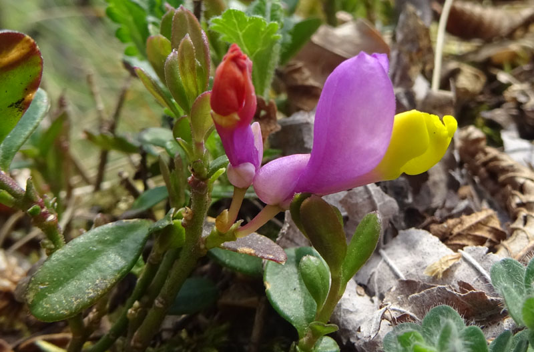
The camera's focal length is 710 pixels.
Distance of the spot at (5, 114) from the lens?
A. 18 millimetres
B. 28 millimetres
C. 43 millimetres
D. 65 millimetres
D
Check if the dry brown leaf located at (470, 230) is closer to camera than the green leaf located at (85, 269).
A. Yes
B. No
B
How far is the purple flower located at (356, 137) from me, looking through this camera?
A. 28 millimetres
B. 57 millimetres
B
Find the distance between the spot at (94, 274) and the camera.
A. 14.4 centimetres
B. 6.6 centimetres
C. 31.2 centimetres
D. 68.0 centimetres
B
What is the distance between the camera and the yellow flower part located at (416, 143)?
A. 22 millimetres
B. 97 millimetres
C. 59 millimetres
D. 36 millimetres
C
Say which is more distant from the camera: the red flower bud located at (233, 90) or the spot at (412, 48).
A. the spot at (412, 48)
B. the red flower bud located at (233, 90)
A
